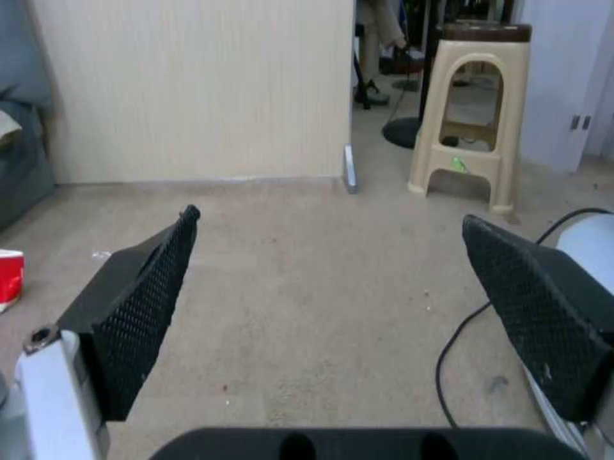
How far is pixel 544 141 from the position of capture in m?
1.438

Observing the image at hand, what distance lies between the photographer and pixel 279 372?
2.035ft

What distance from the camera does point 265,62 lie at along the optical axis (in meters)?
1.163

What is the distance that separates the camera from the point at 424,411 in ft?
1.821

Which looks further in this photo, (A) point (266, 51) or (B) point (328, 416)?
(A) point (266, 51)

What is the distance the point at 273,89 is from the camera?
3.933ft

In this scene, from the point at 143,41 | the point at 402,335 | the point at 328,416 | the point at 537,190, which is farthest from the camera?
the point at 537,190

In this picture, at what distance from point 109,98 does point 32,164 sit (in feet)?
1.022

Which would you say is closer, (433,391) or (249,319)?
(433,391)

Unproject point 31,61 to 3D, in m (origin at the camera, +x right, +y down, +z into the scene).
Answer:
(-0.938, -0.431, 1.041)

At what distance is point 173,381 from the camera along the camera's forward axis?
60.4 cm

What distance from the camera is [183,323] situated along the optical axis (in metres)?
0.720

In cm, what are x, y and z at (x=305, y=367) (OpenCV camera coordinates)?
(-0.8, 20.7, 63.1)

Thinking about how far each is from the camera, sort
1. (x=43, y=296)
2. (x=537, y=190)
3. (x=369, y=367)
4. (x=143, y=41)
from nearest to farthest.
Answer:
(x=369, y=367) → (x=43, y=296) → (x=143, y=41) → (x=537, y=190)

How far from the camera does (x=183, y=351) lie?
660 millimetres

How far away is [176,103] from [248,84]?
0.281m

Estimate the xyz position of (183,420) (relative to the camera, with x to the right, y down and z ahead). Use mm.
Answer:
(-223, 251, 546)

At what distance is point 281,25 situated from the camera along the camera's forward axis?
112.2 cm

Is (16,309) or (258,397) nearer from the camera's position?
(258,397)

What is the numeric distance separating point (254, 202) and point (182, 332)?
0.535 metres

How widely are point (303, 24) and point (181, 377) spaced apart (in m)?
0.962

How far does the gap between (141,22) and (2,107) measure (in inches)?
18.74

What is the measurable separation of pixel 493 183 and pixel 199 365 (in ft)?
3.395
